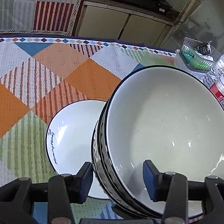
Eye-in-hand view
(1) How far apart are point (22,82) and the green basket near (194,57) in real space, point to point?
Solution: 51.8 cm
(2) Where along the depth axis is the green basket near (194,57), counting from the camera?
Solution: 57.5 cm
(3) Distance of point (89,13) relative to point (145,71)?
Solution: 126.0 cm
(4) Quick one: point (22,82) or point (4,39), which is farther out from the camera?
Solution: point (4,39)
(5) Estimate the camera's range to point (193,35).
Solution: 104.7 cm
